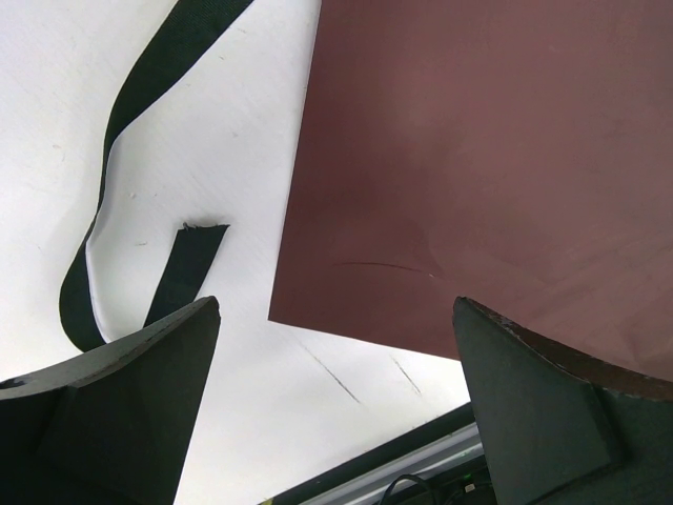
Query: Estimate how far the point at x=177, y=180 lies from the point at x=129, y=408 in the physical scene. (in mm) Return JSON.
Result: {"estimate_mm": 165}
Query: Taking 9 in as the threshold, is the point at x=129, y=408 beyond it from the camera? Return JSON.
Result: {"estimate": false}
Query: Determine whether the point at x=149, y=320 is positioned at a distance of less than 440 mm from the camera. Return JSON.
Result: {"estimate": true}
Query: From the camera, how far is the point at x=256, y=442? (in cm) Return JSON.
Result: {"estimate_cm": 31.2}
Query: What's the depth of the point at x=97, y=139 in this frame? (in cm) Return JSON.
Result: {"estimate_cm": 22.8}
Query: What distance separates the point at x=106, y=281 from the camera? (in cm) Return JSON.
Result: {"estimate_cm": 26.4}
